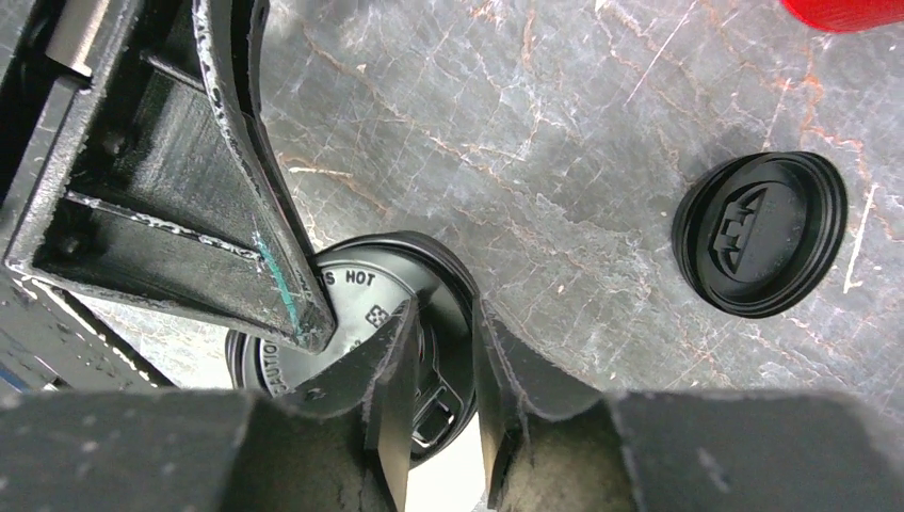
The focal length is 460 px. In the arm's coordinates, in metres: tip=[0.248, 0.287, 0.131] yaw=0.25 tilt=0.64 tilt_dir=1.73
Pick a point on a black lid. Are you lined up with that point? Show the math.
Black lid: pixel (761, 218)
Where the gripper would land, going straight down: (443, 297)
Offset right in the image ~ 0.182 m
Offset up in the image ~ 0.010 m
Image right, in the arm's axes = (cos(yaw), sin(yaw)) = (cos(0.25), sin(0.25)) = (0.969, 0.247)
Image up, in the arm's axes = (-sin(yaw), cos(yaw)) = (-0.247, 0.969)
Move = offset right * image right + offset up * image up = 0.182 * (0.969, 0.247) + 0.010 * (-0.247, 0.969) = (0.174, 0.055) m
New position = tip + move = (0.248, 0.287) + (0.174, 0.055) = (0.422, 0.342) m
Length of the move = sqrt(0.174**2 + 0.055**2) = 0.182 m
Lined up (within 0.02 m)? 0.182 >= 0.02, so no
